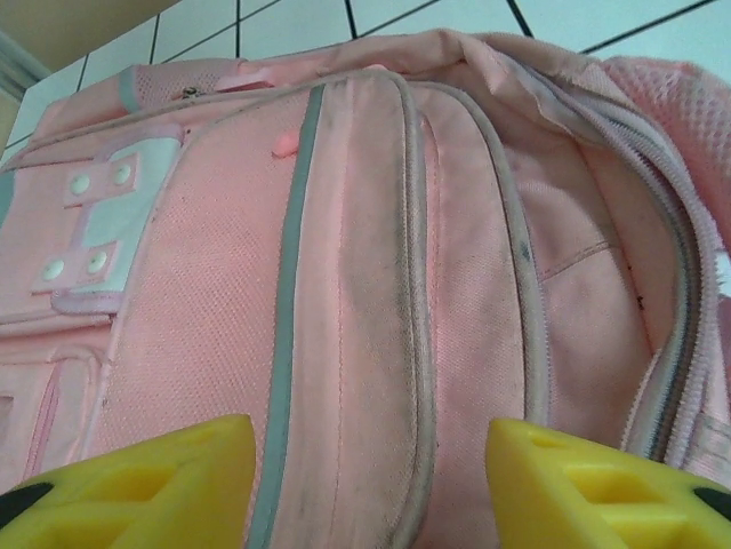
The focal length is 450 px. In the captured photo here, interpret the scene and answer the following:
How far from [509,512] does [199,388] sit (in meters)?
0.123

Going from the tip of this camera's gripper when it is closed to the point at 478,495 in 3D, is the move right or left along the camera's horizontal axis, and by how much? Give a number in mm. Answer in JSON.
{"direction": "right", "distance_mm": 31}

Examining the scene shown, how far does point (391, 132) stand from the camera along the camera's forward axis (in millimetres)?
182

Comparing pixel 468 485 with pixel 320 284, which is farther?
pixel 320 284

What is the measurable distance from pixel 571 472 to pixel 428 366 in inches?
2.69

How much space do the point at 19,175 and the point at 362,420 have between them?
320 mm

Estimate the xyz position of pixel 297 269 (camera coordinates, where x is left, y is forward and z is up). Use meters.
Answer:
(0.025, 0.172, 0.003)

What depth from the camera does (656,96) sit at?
5.90 inches

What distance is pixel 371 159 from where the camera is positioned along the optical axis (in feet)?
0.594

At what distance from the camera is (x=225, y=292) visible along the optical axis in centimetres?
18.4

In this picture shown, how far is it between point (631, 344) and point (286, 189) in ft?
0.481

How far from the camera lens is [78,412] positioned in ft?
0.651

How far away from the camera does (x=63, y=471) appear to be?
0.223ft

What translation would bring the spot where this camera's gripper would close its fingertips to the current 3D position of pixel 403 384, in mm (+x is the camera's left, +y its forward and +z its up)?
(-11, 44, 1)

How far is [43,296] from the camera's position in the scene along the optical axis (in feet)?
0.794

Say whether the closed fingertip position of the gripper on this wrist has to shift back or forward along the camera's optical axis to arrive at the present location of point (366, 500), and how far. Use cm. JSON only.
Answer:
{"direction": "forward", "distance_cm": 3.8}

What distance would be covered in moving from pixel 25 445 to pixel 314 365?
149mm

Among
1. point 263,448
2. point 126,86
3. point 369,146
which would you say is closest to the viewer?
point 263,448

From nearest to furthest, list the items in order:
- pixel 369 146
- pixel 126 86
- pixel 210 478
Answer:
pixel 210 478 → pixel 369 146 → pixel 126 86

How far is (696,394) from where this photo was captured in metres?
0.110

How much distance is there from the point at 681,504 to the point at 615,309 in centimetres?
9.1

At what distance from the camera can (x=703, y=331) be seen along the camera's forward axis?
0.372 feet

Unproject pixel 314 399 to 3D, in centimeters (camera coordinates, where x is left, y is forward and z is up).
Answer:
(1.6, 15.3, -4.1)

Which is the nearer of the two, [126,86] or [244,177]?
[244,177]

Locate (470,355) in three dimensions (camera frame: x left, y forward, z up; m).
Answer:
(-0.034, 0.144, -0.025)

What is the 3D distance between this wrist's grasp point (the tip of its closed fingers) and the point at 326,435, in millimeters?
57

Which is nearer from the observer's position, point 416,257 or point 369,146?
point 416,257
